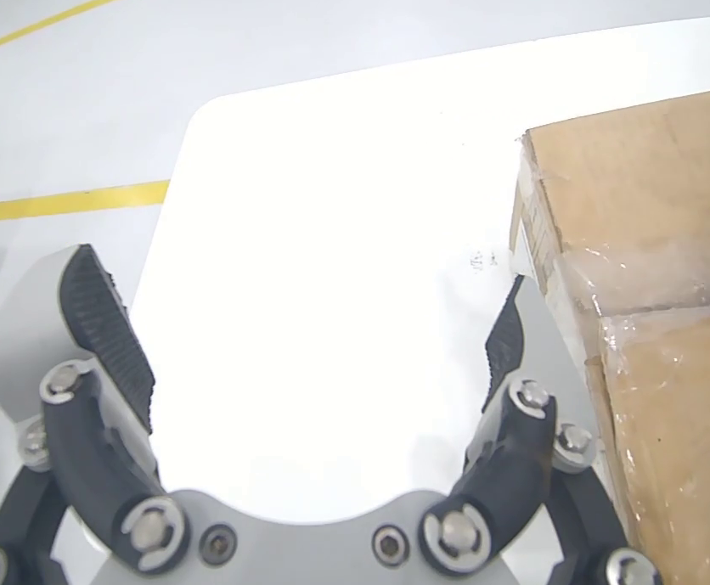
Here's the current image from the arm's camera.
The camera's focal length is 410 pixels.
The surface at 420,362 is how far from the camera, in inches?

Looks like 15.1 inches.

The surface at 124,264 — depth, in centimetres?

I'd estimate 129.5 centimetres.

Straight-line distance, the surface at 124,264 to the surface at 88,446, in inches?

Around 56.5 inches, point to point.

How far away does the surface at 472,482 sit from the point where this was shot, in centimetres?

About 7.6 centimetres.

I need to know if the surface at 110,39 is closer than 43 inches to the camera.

no

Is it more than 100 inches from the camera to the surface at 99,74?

no

